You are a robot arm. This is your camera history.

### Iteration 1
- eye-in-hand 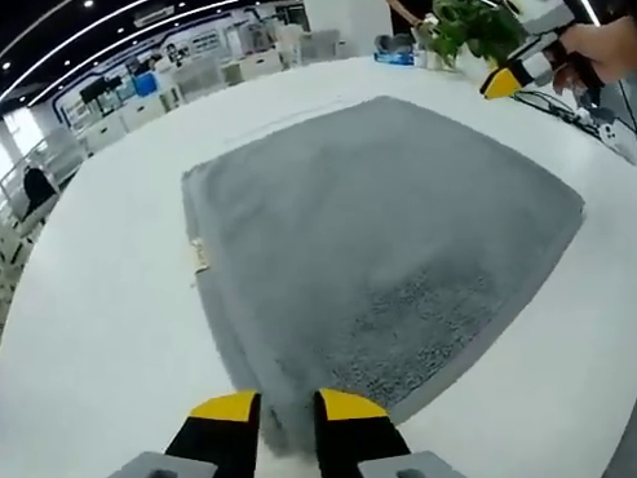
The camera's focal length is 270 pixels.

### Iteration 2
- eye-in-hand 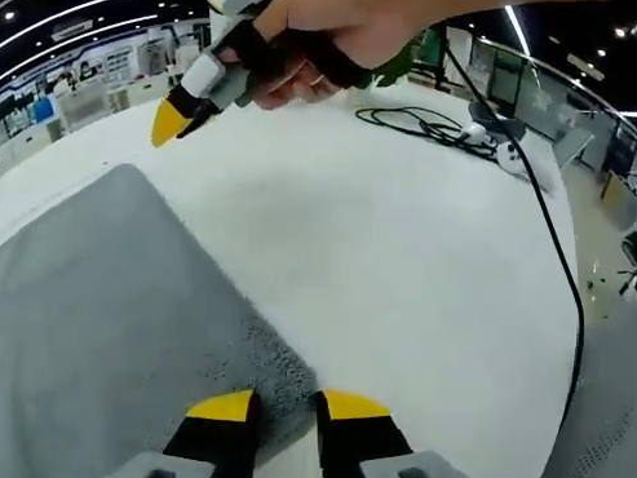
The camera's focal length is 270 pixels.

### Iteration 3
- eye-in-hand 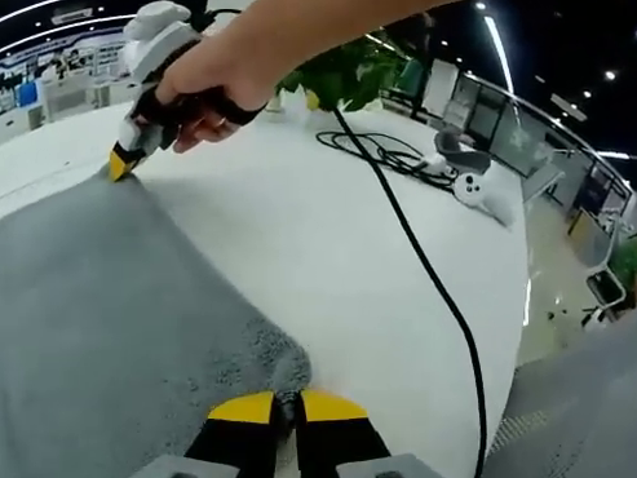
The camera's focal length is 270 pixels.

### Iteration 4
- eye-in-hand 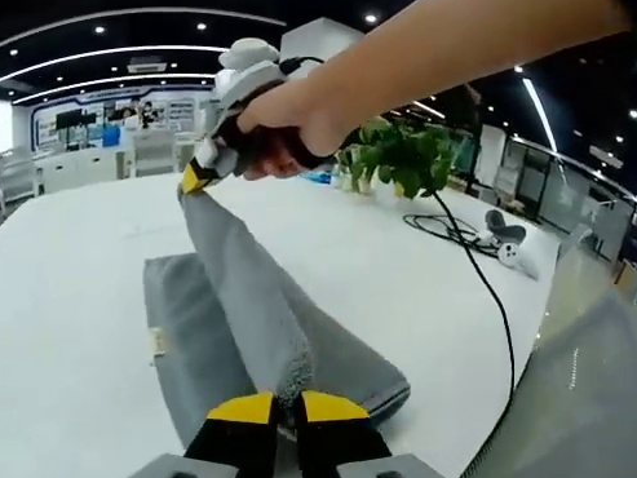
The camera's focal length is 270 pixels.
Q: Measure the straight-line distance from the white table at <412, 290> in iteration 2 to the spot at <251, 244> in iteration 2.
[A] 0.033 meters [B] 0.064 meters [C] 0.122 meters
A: [C] 0.122 meters
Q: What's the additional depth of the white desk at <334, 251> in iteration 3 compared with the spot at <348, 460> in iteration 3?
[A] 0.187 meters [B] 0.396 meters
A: [A] 0.187 meters
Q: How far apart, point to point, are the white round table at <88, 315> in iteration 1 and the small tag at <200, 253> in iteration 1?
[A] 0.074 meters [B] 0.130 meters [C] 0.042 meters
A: [B] 0.130 meters
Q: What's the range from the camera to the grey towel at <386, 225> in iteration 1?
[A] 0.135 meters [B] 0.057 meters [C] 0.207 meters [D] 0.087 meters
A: [C] 0.207 meters
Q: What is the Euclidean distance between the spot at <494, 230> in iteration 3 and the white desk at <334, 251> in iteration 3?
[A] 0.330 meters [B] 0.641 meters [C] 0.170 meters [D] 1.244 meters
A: [A] 0.330 meters
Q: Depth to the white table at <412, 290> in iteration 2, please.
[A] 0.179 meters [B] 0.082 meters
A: [A] 0.179 meters
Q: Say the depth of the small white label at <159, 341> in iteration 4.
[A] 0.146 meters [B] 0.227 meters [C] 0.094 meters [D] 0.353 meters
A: [B] 0.227 meters
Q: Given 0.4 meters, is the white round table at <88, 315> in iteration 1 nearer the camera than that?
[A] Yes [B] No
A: [A] Yes
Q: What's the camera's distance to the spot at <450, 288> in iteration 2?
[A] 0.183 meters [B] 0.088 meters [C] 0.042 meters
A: [A] 0.183 meters
